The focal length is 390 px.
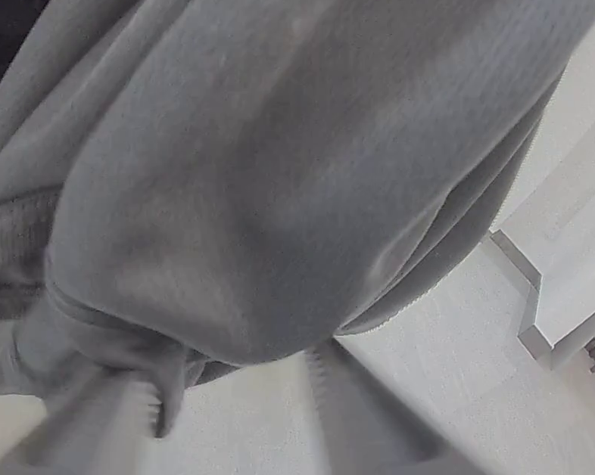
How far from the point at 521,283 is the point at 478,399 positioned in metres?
1.416

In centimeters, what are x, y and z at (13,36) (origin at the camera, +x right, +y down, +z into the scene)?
(-36.3, -24.1, 37.1)

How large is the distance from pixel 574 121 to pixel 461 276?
1.209m

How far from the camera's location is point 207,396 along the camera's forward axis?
0.650m

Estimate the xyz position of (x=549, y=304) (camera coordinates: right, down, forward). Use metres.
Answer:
(1.234, 0.382, 1.861)

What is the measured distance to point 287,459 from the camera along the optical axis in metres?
0.666

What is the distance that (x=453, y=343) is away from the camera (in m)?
1.316

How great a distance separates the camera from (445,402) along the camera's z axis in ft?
3.520

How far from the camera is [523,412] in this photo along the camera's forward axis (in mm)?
1322

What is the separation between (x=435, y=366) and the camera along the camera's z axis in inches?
45.75

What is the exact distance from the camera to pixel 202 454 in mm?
576

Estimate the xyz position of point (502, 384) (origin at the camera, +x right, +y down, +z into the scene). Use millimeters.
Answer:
(719, 541, 1355)

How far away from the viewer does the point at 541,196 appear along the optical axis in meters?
2.291

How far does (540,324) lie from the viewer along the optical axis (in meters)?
1.718
